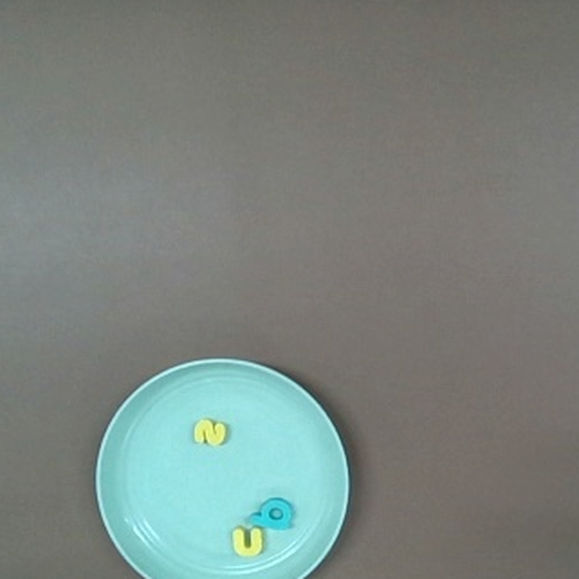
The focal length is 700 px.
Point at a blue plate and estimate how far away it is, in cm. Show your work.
Pixel: (175, 496)
Edge pixels: (133, 393), (312, 571)
Size in pixels = √((312 - 133)² + (571 - 393)²) = 252 px
True size ≈ 20.1 cm
Depth = focal length × true size / size in pixels = 700 × 20.1 / 252 = 55.8 cm
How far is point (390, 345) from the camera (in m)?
0.567
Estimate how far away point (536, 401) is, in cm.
57.4
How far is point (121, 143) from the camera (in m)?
0.549
